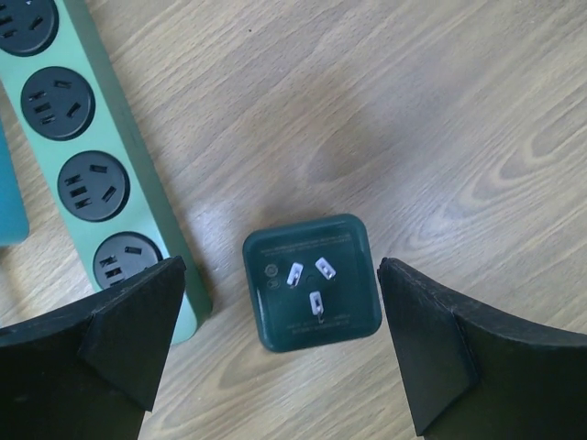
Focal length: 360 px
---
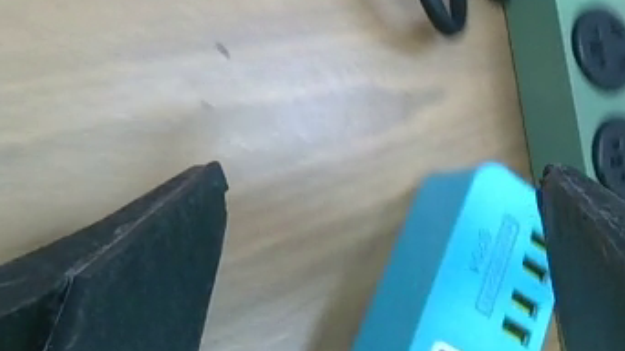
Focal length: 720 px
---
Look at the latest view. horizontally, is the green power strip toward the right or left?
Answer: right
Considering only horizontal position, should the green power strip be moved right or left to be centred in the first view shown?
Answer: right
